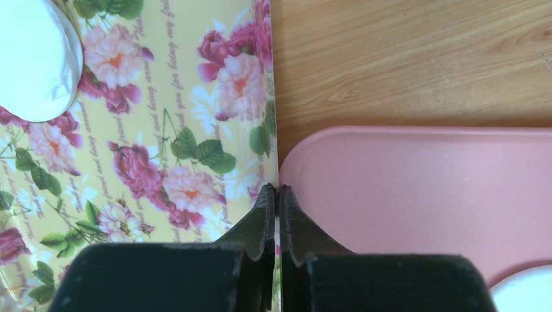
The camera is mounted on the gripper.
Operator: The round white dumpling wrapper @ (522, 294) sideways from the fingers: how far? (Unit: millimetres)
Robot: It's 139 millimetres to the right.
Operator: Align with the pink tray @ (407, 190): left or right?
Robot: Right!
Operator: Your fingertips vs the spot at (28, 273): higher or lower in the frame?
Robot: In the frame, the fingertips appear higher than the spot at (28, 273).
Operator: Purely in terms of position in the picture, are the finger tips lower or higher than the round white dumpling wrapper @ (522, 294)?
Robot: In the picture, the finger tips appear higher than the round white dumpling wrapper @ (522, 294).
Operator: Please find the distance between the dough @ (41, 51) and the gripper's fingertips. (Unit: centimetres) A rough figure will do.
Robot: Around 14 centimetres, I'd say.
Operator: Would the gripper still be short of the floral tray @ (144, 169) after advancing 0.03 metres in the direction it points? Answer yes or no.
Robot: No.
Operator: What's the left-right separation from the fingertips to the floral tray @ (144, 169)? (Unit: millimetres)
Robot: 78 millimetres to the left, more or less.
